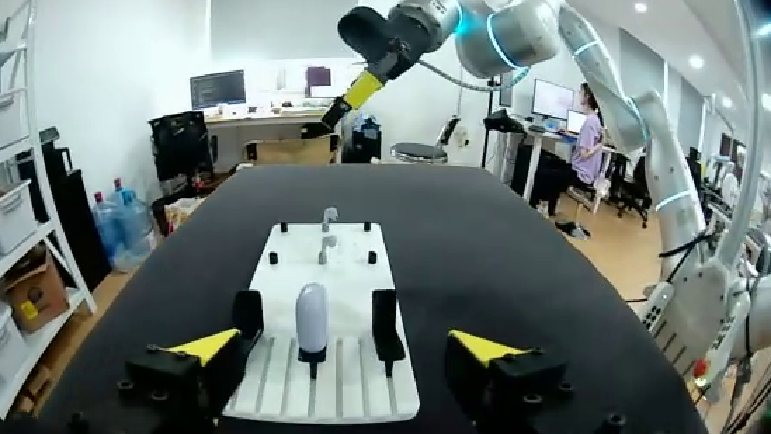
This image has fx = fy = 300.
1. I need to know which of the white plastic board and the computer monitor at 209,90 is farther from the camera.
computer monitor
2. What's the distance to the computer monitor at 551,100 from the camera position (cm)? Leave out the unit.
210.2
